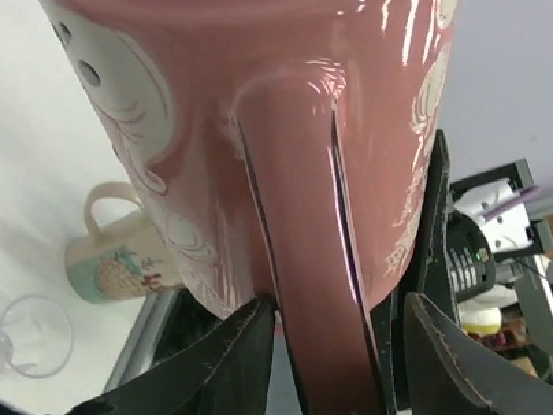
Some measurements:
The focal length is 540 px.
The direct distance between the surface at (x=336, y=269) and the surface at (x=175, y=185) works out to 43 millimeters.
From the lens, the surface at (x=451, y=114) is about 800 millimeters away.
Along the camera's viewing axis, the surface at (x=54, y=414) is 483 millimeters out.
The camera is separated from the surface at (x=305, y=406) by 123 millimeters.
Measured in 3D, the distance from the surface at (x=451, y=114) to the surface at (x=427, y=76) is 732 millimeters.
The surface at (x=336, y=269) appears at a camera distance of 113 millimeters.
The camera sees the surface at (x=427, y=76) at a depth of 115 millimeters.
